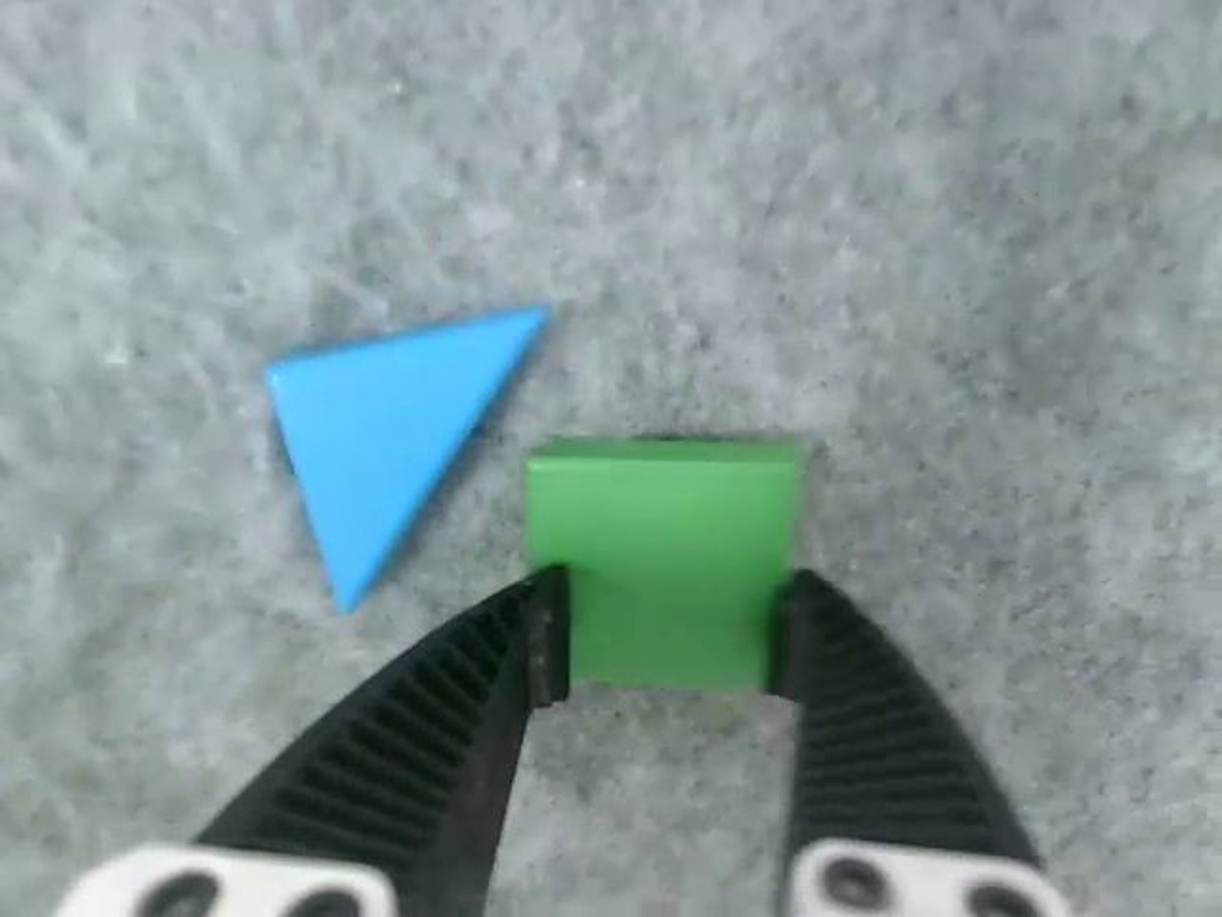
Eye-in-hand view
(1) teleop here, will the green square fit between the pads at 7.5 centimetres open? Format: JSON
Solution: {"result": true}
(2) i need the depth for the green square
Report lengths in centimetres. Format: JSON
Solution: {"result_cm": 11.2}
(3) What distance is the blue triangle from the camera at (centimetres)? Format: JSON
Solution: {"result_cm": 10.5}
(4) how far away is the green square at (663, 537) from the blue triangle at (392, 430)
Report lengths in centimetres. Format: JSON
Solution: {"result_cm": 3.7}
